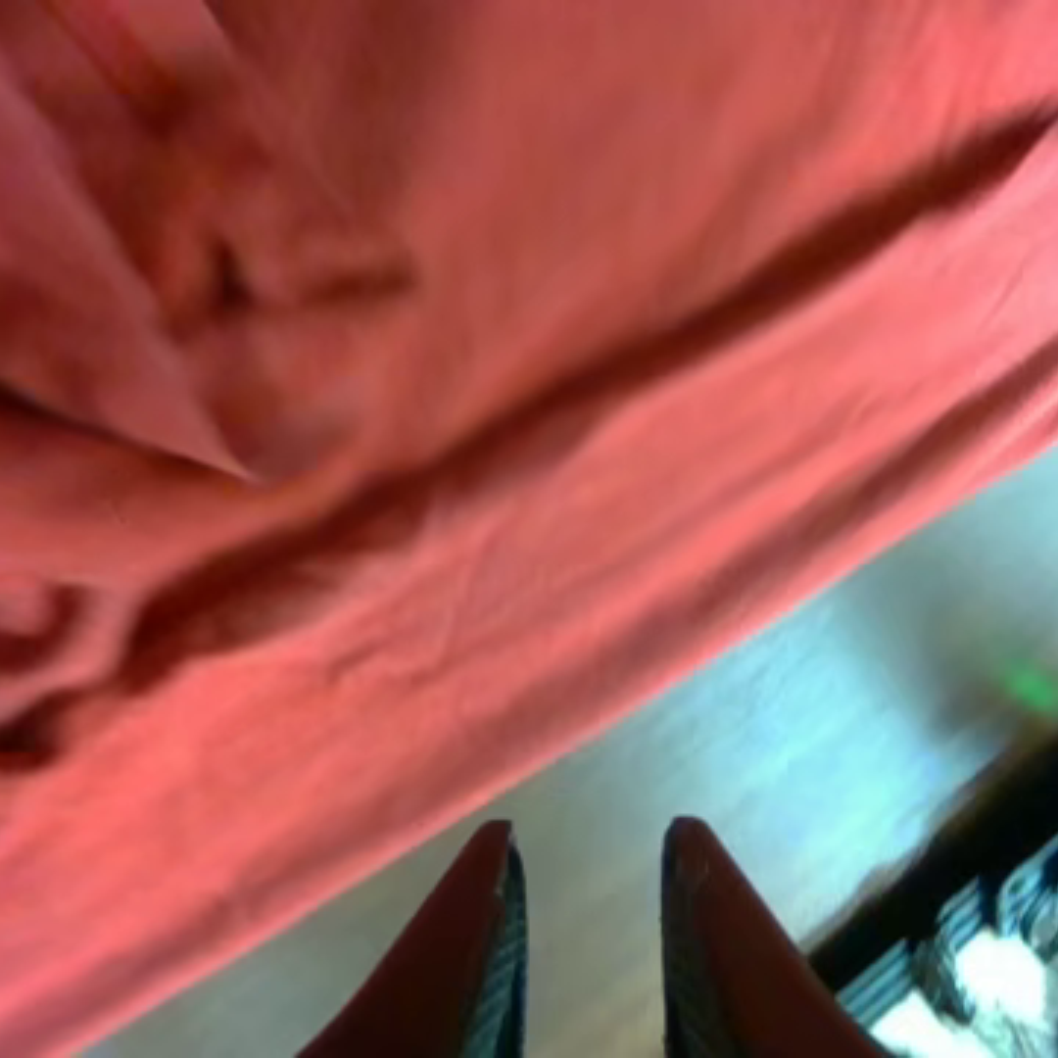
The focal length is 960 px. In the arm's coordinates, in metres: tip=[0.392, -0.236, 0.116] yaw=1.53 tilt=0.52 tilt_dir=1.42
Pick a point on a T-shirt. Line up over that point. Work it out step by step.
T-shirt: pixel (248, 442)
Spot straight below the gripper: (288, 432)
Gap right in the picture ≈ -0.008 m
Gap up in the picture ≈ 0.000 m
Picture right, in the arm's axes = (cos(yaw), sin(yaw)) = (cos(1.53), sin(1.53)) = (0.041, 0.999)
Picture up, in the arm's axes = (-sin(yaw), cos(yaw)) = (-0.999, 0.041)
Move = gap right * picture right + gap up * picture up = -0.008 * (0.041, 0.999) + 0.000 * (-0.999, 0.041) = (0.000, -0.008) m
Target = tip + move = (0.392, -0.236) + (0.000, -0.008) = (0.392, -0.244) m
Length of the move = sqrt(0.000^2 + (-0.008)^2) = 0.008 m
Already lined up (within 0.02 m)? 0.008 < 0.02, so yes
